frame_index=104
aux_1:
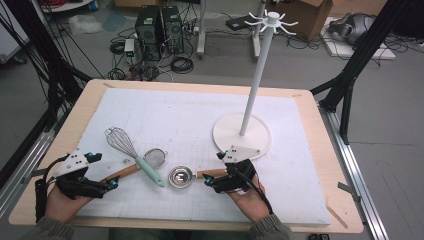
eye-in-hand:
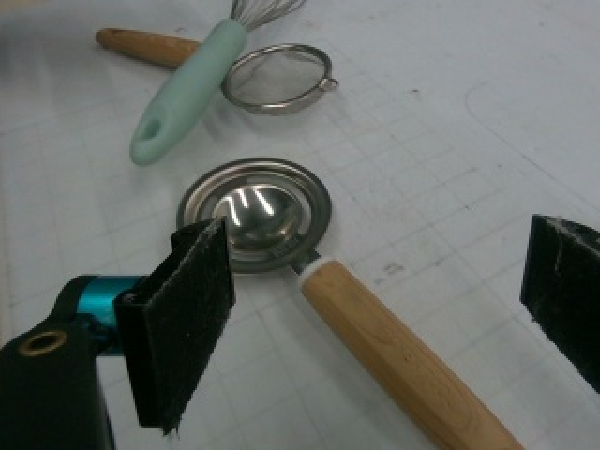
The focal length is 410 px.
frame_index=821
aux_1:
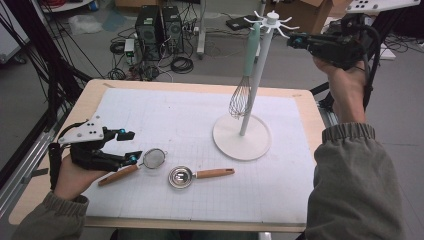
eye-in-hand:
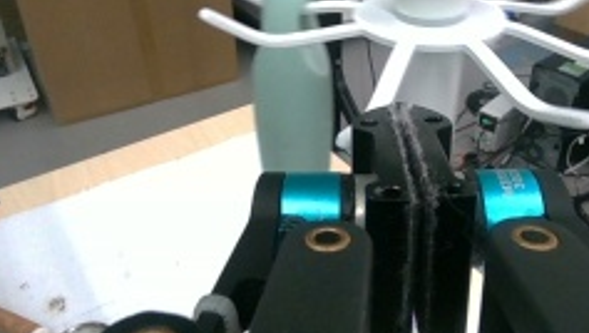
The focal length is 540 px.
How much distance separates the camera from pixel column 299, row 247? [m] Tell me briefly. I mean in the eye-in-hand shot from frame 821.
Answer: 0.068m from the camera.
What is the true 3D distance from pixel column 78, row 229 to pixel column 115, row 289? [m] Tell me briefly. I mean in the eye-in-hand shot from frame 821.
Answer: Somewhere around 0.121m.
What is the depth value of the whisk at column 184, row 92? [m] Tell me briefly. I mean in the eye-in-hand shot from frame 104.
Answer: The camera is 0.220m from the whisk at column 184, row 92.
